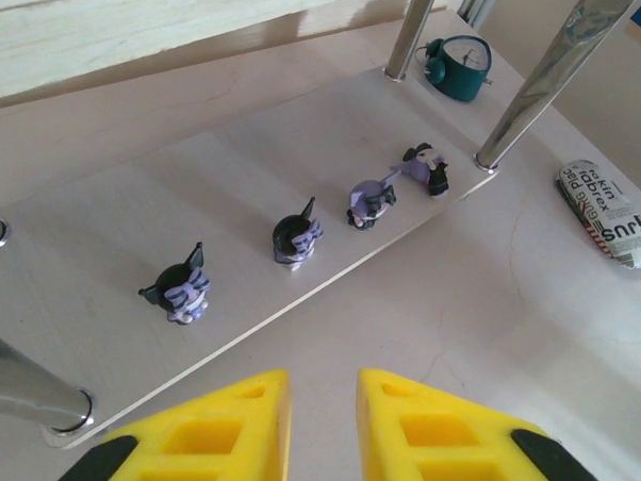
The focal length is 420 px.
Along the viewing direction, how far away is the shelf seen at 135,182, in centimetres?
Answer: Around 37.8 cm.
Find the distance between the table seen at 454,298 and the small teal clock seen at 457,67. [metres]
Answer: Around 0.338 m.
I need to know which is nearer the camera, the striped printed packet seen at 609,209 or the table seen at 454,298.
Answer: The table.
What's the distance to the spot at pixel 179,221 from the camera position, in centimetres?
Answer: Around 36.8 cm.
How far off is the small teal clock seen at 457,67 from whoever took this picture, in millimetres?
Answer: Around 589 mm.
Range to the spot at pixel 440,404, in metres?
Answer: Around 0.073 m.
